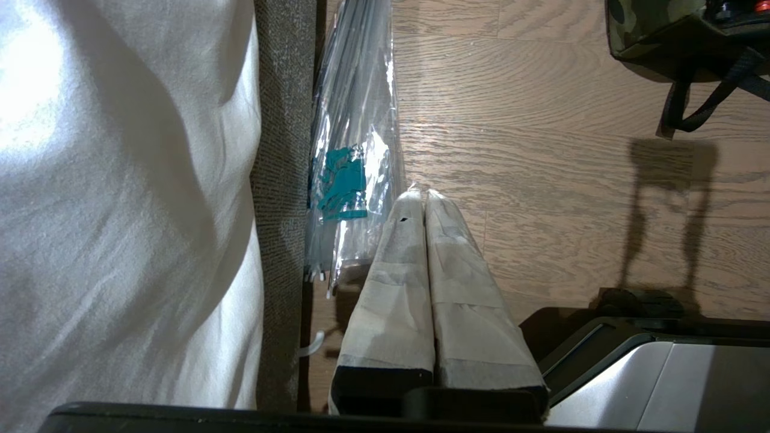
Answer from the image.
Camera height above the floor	0.620 m
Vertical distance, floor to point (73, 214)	0.496 m
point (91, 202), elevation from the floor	0.490 m
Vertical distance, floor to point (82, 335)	0.484 m
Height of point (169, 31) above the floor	0.431 m
